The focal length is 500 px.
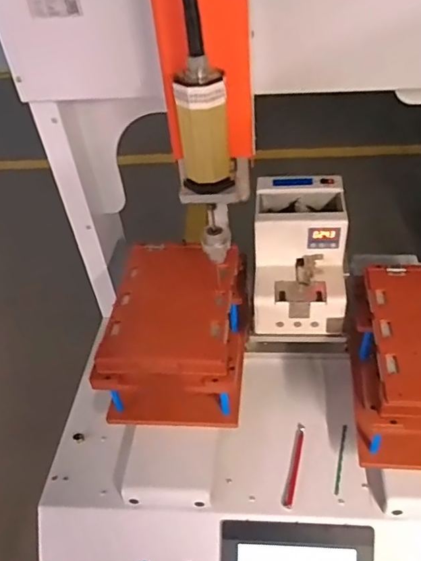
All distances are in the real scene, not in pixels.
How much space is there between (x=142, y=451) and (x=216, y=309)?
8.91 inches

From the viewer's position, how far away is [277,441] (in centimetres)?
69.8

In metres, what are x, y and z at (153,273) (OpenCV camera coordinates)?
(-0.083, -0.006, 0.754)

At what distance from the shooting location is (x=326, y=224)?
702 mm

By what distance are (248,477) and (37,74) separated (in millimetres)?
579

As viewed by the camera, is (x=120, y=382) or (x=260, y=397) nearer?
(x=120, y=382)

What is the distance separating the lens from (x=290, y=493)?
0.636 meters

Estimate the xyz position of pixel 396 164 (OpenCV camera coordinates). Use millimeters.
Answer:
(768, -464, 2142)

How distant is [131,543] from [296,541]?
0.222 metres

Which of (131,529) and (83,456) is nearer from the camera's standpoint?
(131,529)

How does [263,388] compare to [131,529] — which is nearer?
[131,529]

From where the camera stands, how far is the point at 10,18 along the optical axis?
0.629 meters

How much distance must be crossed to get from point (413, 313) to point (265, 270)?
215 mm

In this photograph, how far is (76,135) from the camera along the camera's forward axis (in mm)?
781

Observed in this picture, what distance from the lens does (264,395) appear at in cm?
74.8

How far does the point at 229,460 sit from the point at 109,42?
1.770ft

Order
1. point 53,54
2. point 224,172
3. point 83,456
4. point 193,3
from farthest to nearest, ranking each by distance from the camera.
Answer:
point 83,456, point 53,54, point 224,172, point 193,3

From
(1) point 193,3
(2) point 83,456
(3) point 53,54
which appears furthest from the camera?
(2) point 83,456

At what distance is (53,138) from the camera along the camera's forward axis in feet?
2.415

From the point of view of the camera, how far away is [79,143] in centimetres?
78.9

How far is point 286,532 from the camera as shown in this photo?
1.991 ft

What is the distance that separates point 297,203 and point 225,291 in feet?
0.581

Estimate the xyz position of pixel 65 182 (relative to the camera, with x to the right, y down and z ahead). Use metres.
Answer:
(-0.210, -0.137, 0.777)
